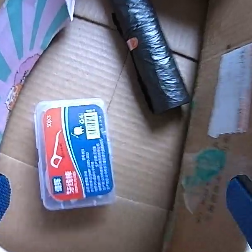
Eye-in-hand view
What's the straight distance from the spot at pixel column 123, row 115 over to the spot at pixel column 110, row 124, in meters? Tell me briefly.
approx 0.013 m

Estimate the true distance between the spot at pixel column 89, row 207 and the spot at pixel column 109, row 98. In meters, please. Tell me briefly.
Estimated: 0.090 m.

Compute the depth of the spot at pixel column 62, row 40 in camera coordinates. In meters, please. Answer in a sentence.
It's about 0.209 m away.

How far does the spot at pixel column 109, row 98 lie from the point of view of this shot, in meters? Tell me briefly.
Approximately 0.210 m.

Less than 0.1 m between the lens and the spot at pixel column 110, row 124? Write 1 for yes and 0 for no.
0

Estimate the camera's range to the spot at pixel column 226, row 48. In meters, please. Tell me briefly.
Roughly 0.192 m from the viewpoint.

